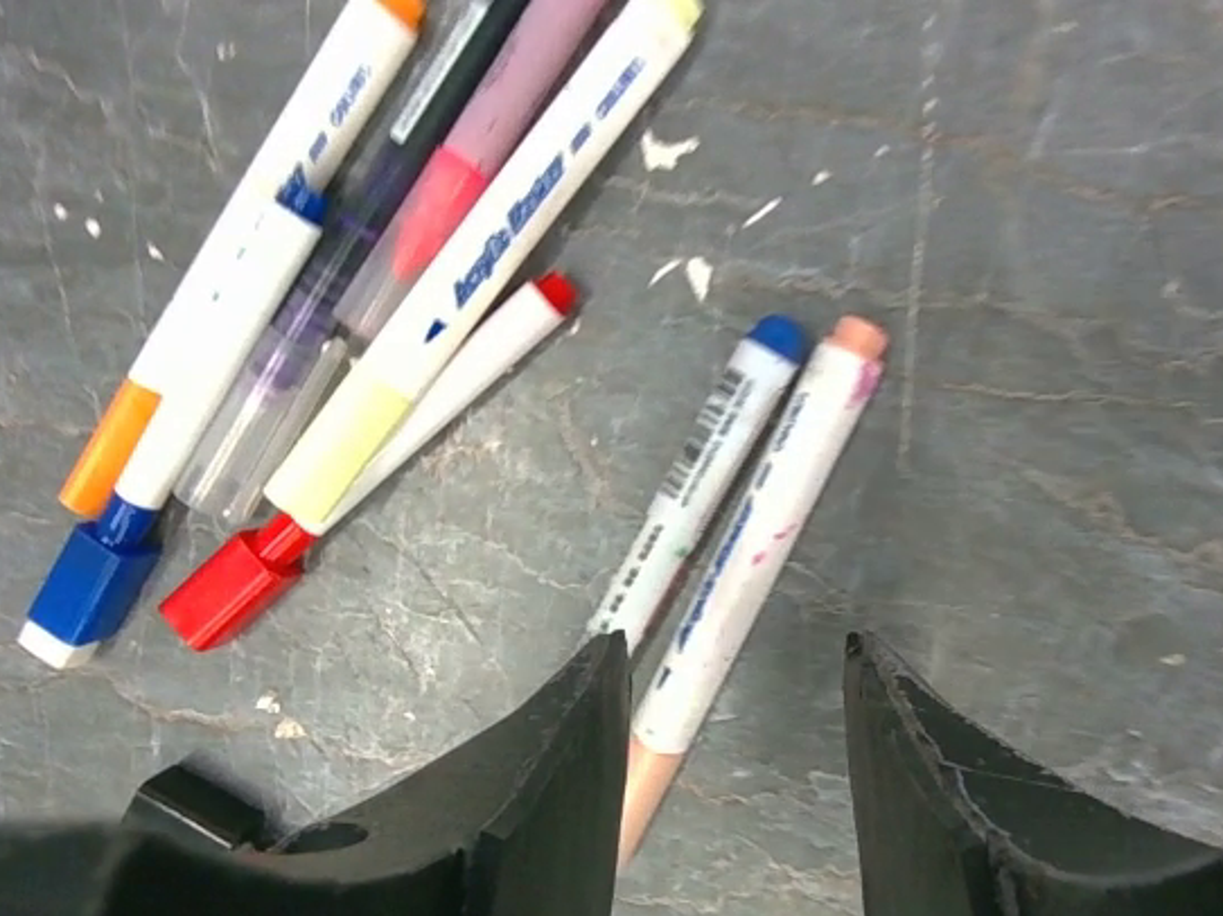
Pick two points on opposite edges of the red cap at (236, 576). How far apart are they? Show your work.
Real size ≈ 1.5 cm
Edge pixels: (214, 552), (266, 609)
Size in pixels = √((266 - 214)² + (609 - 552)²) = 77 px
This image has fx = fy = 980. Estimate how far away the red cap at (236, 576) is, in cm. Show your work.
Depth = focal length × real size / size in pixels = 980 × 1.5 / 77 = 19.1 cm
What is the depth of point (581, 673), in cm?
12.1
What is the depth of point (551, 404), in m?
0.20
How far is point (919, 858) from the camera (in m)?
0.08
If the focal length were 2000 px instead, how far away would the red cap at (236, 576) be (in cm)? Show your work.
Depth = focal length × real size / size in pixels = 2000 × 1.5 / 77 = 39.0 cm
